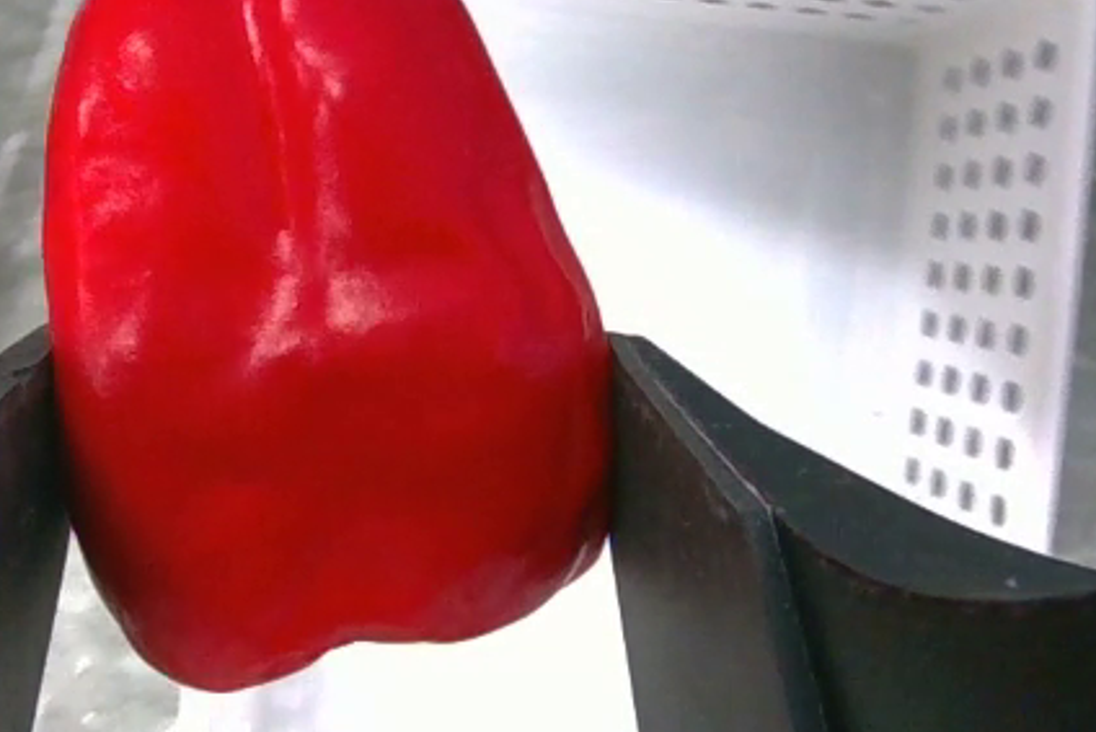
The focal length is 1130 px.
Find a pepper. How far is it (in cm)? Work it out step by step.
Pixel: (324, 322)
Endpoints: (56, 347), (564, 237)
Size in pixels = √((564 - 56)² + (347 - 237)²) = 520 px
Actual size ≈ 5.8 cm
Distance from the camera = focal length · actual size / size in pixels = 1130 · 5.8 / 520 = 12.6 cm
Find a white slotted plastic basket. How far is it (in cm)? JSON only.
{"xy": [797, 68], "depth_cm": 35.9}
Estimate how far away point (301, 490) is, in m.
0.12
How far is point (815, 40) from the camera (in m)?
0.36
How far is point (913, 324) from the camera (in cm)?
34.4
